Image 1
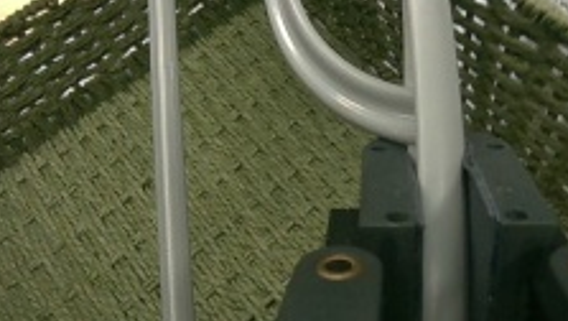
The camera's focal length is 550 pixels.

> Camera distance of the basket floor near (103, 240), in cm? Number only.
30.6
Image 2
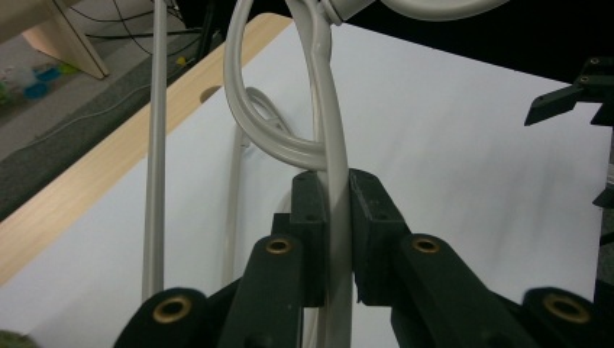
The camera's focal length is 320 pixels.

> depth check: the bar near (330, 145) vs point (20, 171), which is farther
point (20, 171)
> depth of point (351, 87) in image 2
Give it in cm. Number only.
46.7
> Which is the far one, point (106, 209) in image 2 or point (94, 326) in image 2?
point (106, 209) in image 2
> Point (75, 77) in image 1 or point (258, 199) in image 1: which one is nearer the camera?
point (258, 199) in image 1
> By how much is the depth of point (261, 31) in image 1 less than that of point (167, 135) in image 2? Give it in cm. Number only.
9.5
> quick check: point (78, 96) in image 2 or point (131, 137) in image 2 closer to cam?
point (131, 137) in image 2
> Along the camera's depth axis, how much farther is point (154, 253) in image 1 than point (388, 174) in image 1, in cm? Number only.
20.4
